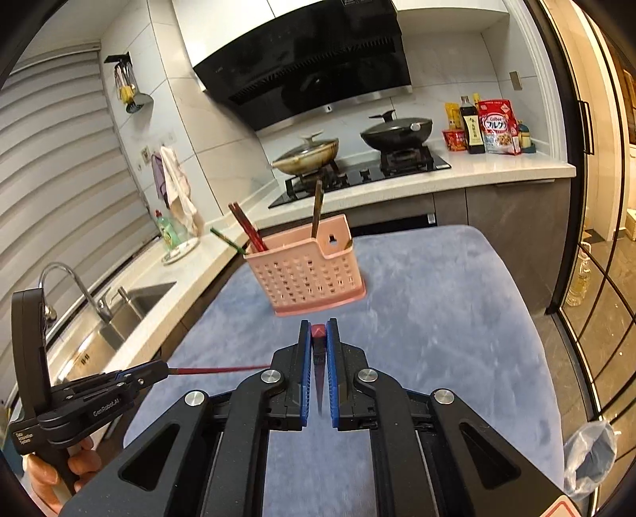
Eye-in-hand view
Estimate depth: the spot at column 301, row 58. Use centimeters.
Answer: 74.9 cm from the camera.
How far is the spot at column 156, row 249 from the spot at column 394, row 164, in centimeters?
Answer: It's about 120.6 cm.
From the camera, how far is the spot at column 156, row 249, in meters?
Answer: About 1.065 m from the camera.
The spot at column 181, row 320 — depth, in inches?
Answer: Depth: 22.8 in.
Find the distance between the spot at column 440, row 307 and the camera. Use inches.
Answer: Roughly 14.3 in.
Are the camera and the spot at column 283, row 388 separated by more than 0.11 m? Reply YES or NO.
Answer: NO.
